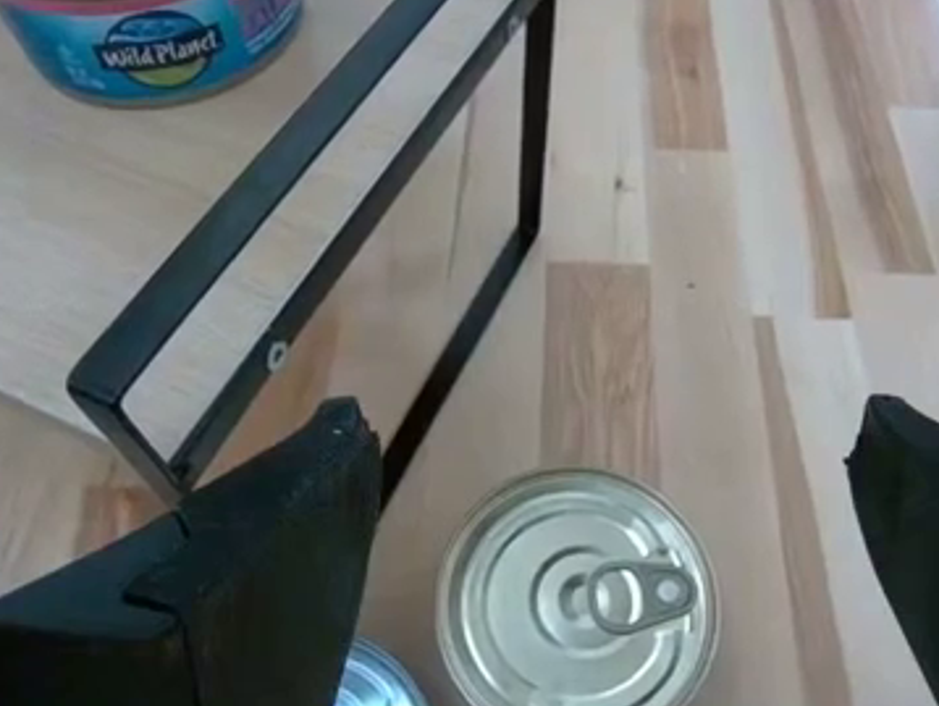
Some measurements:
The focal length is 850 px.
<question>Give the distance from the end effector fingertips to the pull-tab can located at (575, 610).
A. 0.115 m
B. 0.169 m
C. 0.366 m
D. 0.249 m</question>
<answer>B. 0.169 m</answer>
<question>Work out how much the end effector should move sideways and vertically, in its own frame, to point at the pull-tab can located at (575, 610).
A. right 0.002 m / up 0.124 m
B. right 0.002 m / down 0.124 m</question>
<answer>B. right 0.002 m / down 0.124 m</answer>
